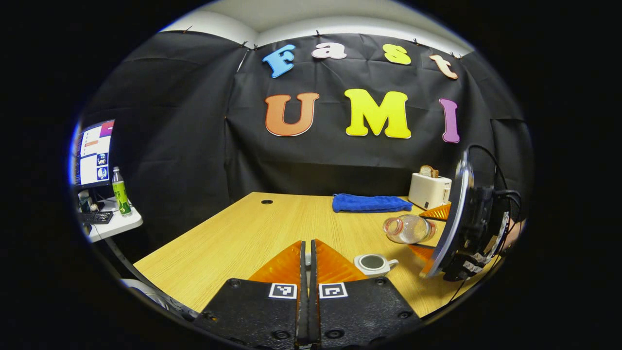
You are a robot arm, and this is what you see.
depth from camera for the point at (369, 173)
Use millimetres. Digits only.
Answer: 702
Tell which is farther away: the point at (398, 214) or the point at (261, 77).
Answer: point at (261, 77)
Which would the camera see as farther away: the point at (330, 230) or the point at (219, 157)?
Answer: point at (219, 157)
